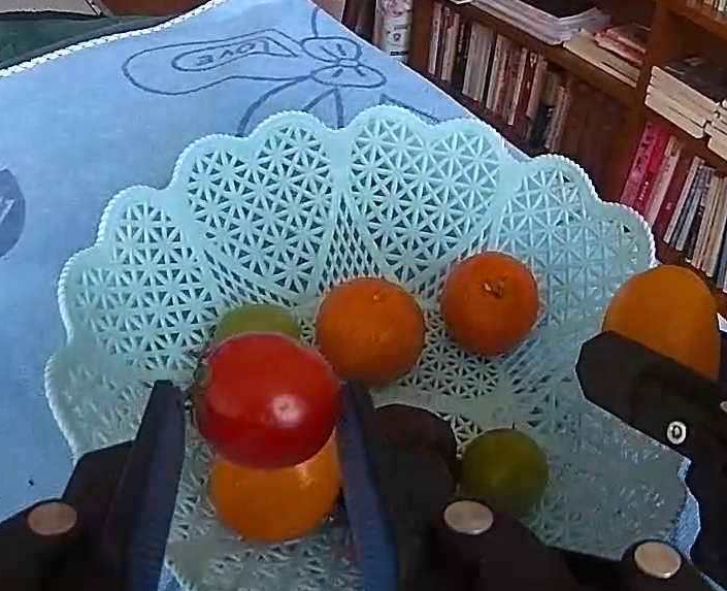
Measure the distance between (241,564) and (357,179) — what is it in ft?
0.567

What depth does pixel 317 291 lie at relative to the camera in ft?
0.878

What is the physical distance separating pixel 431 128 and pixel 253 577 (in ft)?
0.641

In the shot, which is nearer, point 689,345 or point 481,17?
point 689,345

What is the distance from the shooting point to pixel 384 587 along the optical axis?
0.262ft

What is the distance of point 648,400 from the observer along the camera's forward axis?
13.9cm

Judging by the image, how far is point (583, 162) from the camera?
5.076ft

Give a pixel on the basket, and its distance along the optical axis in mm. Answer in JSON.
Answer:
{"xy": [367, 194], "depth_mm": 277}

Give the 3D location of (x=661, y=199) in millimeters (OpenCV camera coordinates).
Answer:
(717, -209, 1383)

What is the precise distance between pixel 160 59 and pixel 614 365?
14.47 inches

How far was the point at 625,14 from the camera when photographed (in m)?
1.429

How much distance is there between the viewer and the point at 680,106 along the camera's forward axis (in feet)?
3.941

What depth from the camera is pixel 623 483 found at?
0.182 m

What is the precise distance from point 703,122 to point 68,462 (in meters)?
1.336

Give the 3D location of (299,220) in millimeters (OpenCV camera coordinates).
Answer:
(-27, -32, 271)

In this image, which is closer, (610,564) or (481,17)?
(610,564)

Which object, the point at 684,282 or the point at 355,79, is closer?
the point at 684,282

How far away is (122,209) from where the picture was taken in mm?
218

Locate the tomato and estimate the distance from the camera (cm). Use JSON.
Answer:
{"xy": [265, 399], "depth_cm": 10.9}
